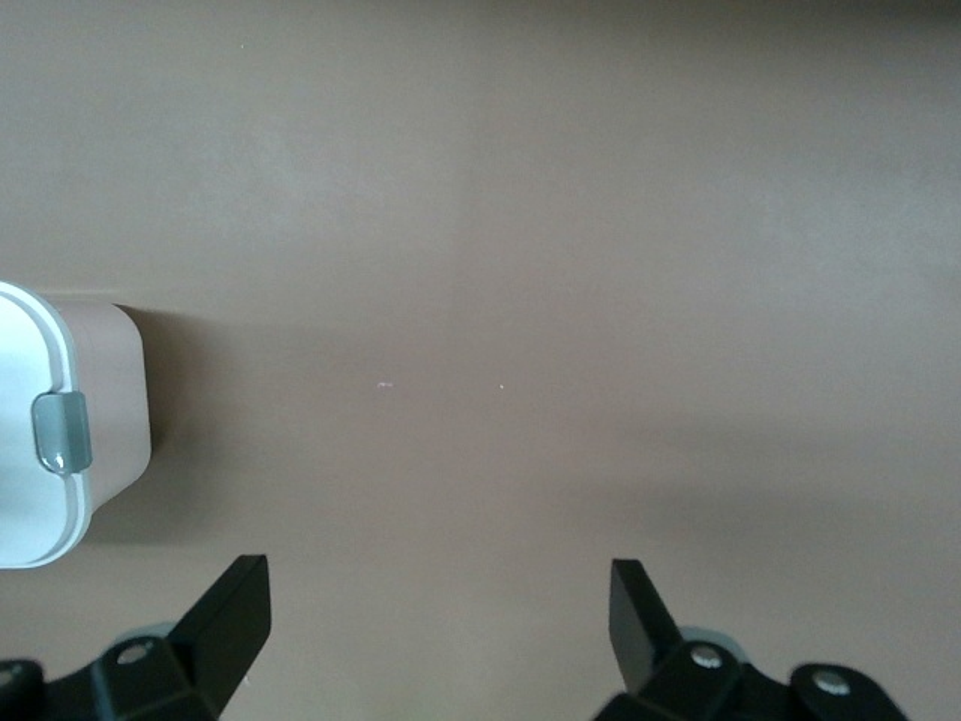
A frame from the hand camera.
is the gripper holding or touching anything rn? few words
No, it's empty
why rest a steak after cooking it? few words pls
So it keeps its juices
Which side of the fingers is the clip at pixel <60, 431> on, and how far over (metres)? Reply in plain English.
My estimate is 0.312 metres to the left.
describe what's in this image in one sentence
A plain greyish-beige surface seen from above, with a pale lidded container partly in frame at the left and two black gripper fingers at the bottom.
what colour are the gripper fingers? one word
Black
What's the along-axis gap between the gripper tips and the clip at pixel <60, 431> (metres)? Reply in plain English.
Close to 0.280 metres.
